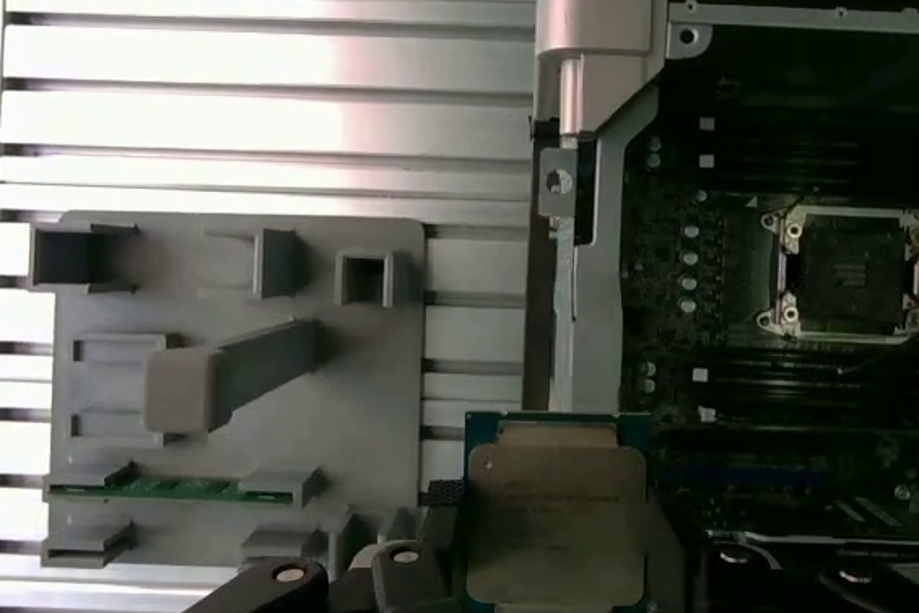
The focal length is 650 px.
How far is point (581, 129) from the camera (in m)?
0.22
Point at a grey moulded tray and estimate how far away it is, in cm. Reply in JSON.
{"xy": [239, 352], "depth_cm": 26.9}
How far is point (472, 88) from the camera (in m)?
0.38
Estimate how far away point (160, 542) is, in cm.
37.7
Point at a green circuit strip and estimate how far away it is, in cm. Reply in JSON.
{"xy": [142, 488], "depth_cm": 35.8}
